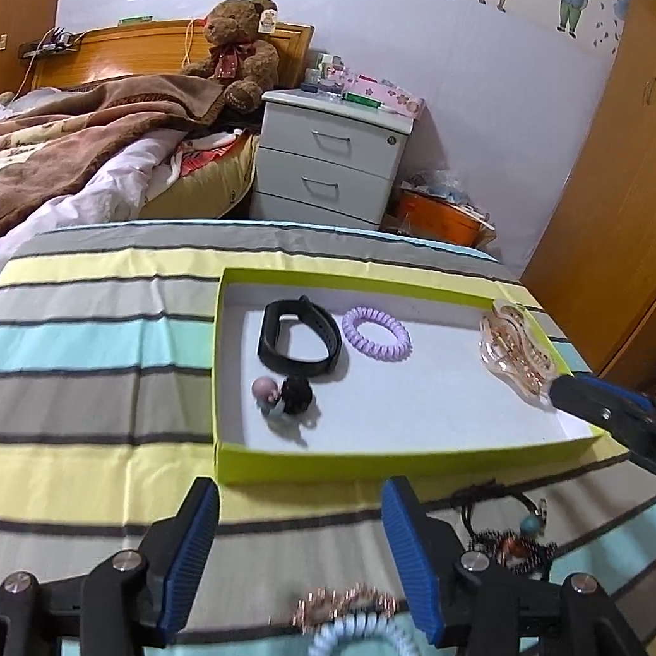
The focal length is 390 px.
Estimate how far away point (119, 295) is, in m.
0.271
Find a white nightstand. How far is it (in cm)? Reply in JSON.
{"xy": [327, 160], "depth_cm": 90.7}
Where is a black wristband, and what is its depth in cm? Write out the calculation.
Pixel: (309, 314)
Edge pixels: (261, 331), (341, 341)
Apparent size = sqrt((341 - 261)**2 + (341 - 331)**2) = 81 px
Real size ~ 5.3 cm
Distance from the camera = focal length * real size / apparent size = 390 * 5.3 / 81 = 25.5 cm
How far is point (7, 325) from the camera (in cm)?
22.8
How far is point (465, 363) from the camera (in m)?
0.289
